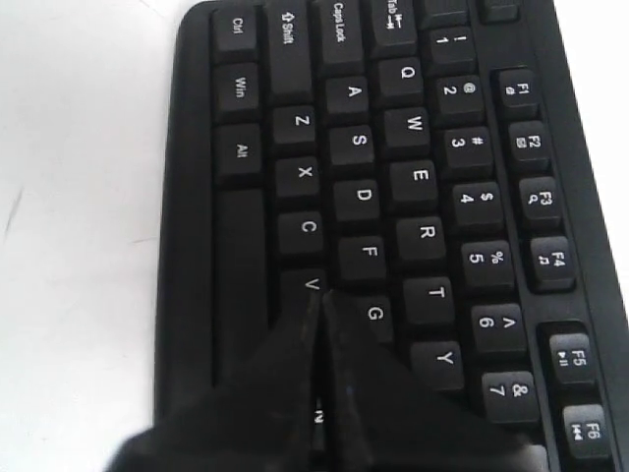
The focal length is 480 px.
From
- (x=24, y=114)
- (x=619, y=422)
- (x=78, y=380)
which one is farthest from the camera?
(x=24, y=114)

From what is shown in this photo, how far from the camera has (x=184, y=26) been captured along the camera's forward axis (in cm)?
18.4

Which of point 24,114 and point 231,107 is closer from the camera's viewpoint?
point 231,107

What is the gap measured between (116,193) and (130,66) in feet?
0.174

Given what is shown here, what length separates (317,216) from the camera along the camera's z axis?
155mm

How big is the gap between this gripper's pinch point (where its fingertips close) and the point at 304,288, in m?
0.032

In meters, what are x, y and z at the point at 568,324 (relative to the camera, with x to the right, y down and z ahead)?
(0.074, 0.031, 0.142)

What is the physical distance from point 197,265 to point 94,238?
46 mm

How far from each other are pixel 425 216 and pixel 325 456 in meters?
0.076

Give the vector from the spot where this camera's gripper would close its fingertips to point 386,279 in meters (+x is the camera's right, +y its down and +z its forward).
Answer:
(0.021, -0.015, 0.028)

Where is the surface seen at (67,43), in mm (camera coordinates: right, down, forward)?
(-100, -70, 199)

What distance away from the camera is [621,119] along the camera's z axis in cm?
17.4

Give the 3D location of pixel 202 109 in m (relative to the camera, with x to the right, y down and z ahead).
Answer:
(-0.039, -0.038, 0.172)

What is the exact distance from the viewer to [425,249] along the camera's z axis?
0.490 ft

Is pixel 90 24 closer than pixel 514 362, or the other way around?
pixel 514 362

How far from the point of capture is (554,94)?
0.162 metres

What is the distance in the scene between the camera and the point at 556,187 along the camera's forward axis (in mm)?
152

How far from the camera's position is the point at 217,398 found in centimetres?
6.9

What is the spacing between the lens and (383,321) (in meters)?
0.145

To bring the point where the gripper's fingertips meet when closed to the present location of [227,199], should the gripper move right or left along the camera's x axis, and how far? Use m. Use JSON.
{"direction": "left", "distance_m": 0.030}

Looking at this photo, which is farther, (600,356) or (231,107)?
(231,107)

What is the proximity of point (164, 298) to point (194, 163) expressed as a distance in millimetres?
46

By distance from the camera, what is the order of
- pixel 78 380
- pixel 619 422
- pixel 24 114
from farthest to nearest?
1. pixel 24 114
2. pixel 78 380
3. pixel 619 422

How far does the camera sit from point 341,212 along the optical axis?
0.154 metres

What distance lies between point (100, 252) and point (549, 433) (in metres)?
0.154

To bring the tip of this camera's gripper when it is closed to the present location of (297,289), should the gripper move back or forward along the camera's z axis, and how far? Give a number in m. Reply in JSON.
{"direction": "forward", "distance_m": 0.029}

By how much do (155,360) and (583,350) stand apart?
0.419 feet
